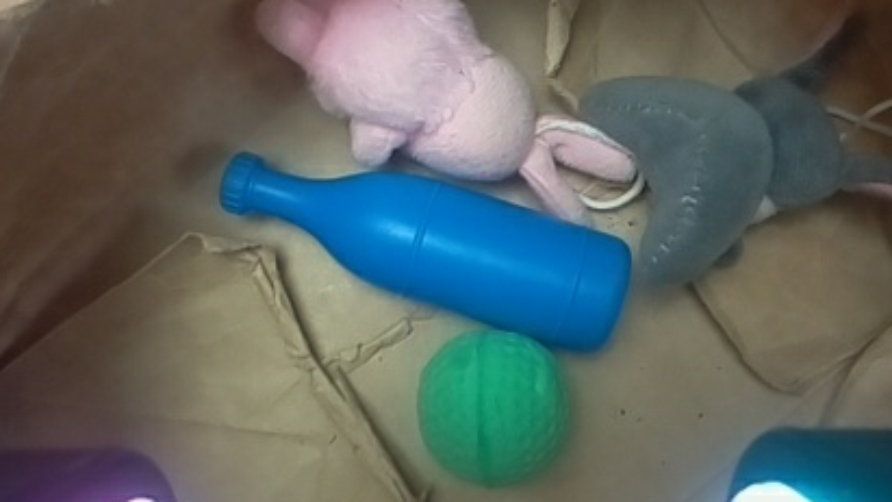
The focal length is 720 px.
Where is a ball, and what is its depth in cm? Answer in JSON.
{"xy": [495, 405], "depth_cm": 16.9}
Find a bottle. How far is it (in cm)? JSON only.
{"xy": [437, 248], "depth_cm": 18.3}
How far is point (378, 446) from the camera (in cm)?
19.7
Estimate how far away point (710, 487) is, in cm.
19.8
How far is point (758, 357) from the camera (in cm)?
20.1
